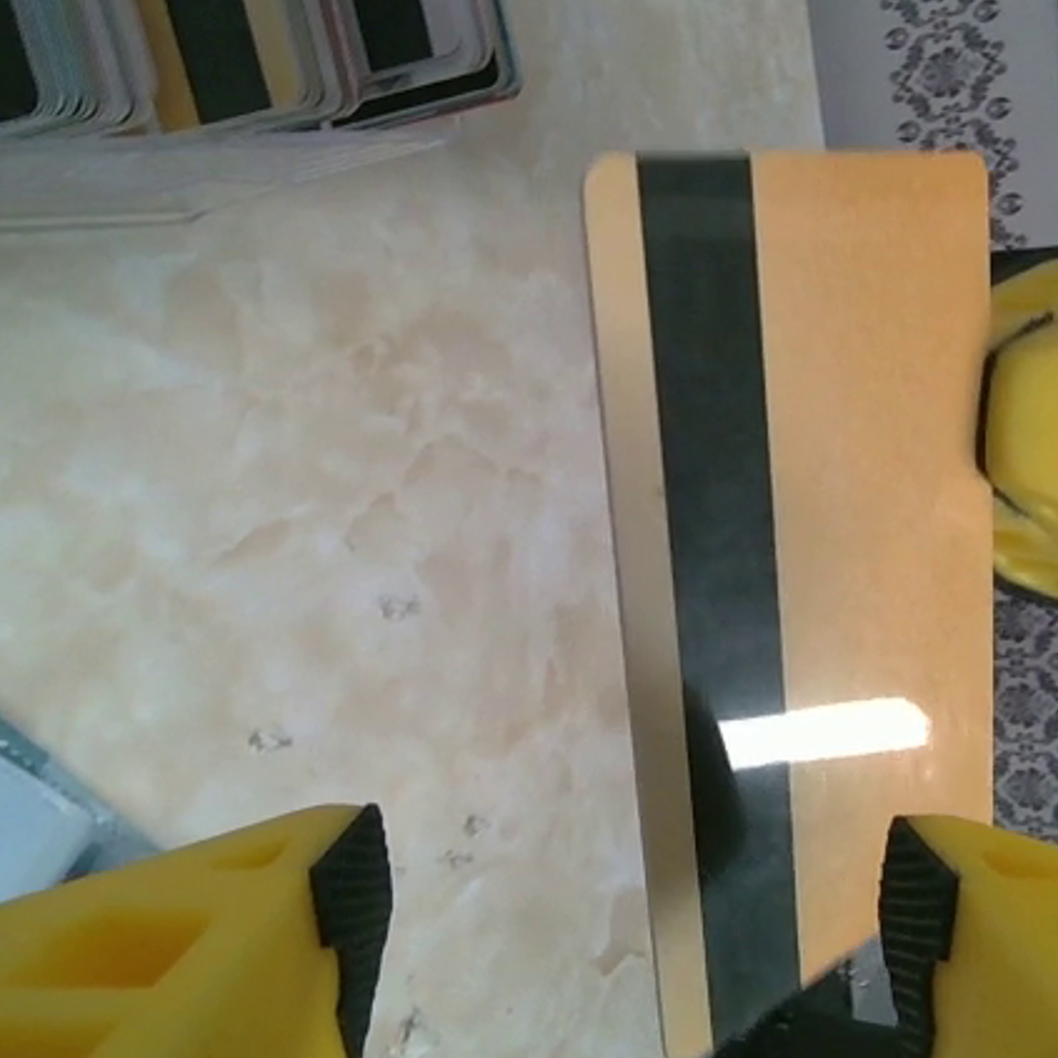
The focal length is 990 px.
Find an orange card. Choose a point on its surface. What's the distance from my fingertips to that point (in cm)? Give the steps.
Where the fingertips would meet: pixel (637, 857), depth ≈ 9.4 cm
Orange card: pixel (809, 569), depth ≈ 10.0 cm
Ahead = object depth − fingertip depth = 10.0 − 9.4 = 0.6 cm
Right of the fingertips ≈ 1.7 cm
Down from the fingertips ≈ -2.7 cm
Straight-line distance = √(ahead² + right² + down²) = √(0.6² + 1.7² + (-2.7)²) = 3.2 cm
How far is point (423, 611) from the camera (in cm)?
27.7
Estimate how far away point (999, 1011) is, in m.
0.07
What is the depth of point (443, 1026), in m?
0.27
